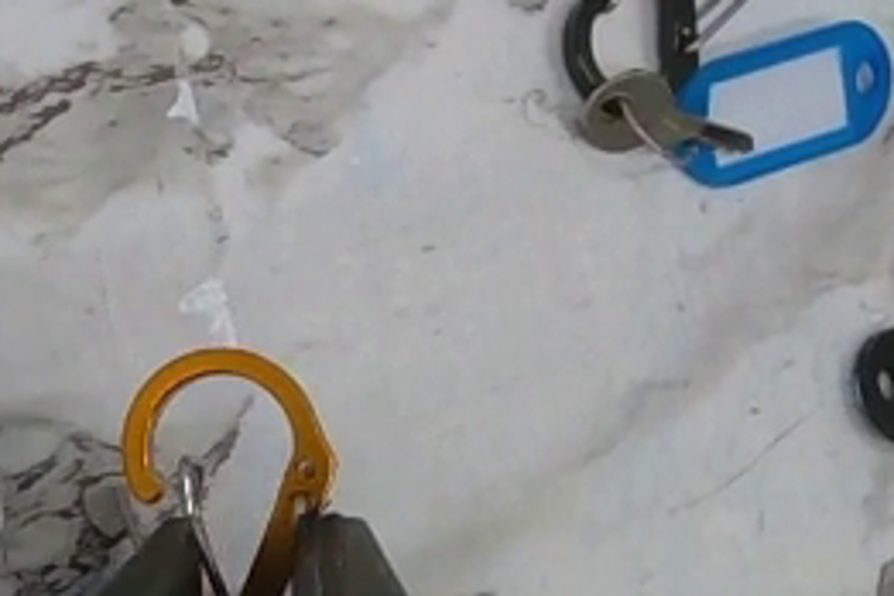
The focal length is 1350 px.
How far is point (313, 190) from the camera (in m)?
0.201
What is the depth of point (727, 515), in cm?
22.6
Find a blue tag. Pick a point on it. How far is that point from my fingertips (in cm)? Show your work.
Where the fingertips would meet: at (252, 548), depth ≈ 14.9 cm
Blue tag: at (803, 114), depth ≈ 23.3 cm
Ahead = object depth - fingertip depth = 23.3 - 14.9 = 8.4 cm
Right of the fingertips ≈ 9.2 cm
Down from the fingertips ≈ -6.5 cm
Straight-line distance = √(ahead² + right² + down²) = √(8.4² + 9.2² + (-6.5)²) = 14.1 cm
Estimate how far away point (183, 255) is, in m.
0.193
